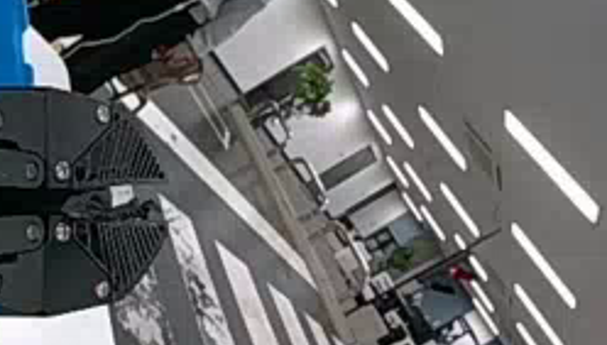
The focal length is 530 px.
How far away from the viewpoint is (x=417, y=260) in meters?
8.570

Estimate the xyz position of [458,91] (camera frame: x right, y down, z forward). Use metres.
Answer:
(1.750, -0.905, 5.925)

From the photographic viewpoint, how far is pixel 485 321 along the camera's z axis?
9.311 metres

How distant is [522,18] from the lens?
382.7 cm

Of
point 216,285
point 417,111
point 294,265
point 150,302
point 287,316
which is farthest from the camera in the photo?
point 417,111

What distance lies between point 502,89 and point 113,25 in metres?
3.700

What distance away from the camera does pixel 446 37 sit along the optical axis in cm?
546.0

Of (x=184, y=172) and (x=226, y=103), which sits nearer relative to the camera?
(x=184, y=172)

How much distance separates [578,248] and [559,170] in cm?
108.0

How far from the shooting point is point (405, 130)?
8.269 meters

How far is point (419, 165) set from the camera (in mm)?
8304

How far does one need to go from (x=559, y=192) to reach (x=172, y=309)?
12.073 feet

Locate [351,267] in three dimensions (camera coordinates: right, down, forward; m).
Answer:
(0.788, 1.563, 8.592)

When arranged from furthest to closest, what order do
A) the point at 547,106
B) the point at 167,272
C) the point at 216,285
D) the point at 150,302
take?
the point at 547,106 > the point at 216,285 > the point at 167,272 > the point at 150,302

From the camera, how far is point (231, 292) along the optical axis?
369.2 centimetres

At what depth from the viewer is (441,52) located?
19.055 ft

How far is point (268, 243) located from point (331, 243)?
2.756m

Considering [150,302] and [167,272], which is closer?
[150,302]

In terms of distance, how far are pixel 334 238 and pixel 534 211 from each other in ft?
11.922

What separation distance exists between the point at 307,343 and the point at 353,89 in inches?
181.92

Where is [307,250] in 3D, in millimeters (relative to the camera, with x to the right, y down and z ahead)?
(62, 1108, 7460)

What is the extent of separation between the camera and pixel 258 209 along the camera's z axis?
6630 millimetres
